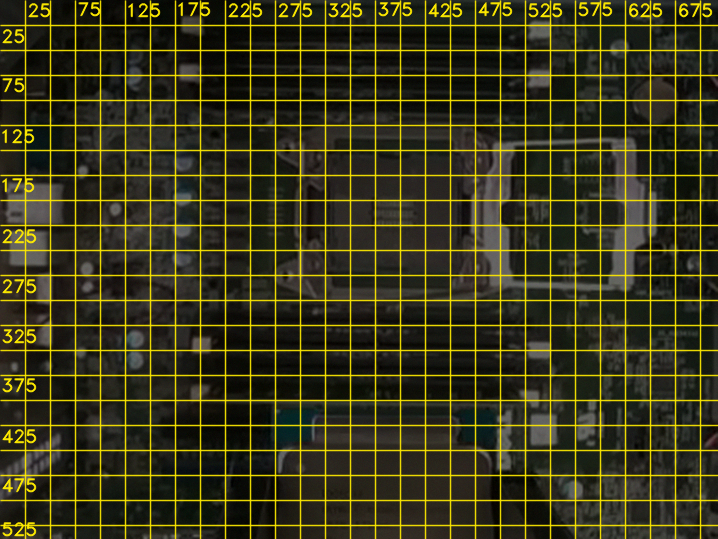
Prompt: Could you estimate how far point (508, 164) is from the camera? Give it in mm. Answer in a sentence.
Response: It's about 339 millimetres away.

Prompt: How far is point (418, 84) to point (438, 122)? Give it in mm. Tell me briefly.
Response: Looks like 19 millimetres.

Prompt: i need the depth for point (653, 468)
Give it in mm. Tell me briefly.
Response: Looks like 357 millimetres.

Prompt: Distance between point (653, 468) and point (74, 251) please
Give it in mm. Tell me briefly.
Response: Around 275 millimetres, point to point.

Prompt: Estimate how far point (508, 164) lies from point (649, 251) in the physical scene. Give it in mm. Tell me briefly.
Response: 71 millimetres

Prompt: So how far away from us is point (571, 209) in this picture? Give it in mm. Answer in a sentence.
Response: Point (571, 209) sits about 352 millimetres away.

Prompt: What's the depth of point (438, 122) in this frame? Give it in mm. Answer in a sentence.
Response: Its depth is about 348 millimetres.

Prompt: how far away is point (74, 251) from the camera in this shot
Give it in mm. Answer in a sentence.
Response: The depth is 341 millimetres.

